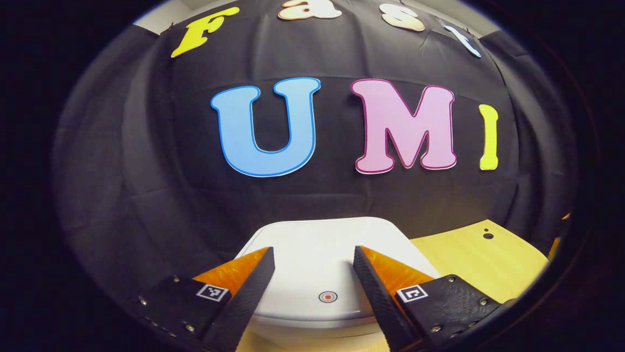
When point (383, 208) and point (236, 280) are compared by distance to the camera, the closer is point (236, 280).
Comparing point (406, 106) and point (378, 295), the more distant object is point (406, 106).
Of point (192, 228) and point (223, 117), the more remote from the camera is point (192, 228).
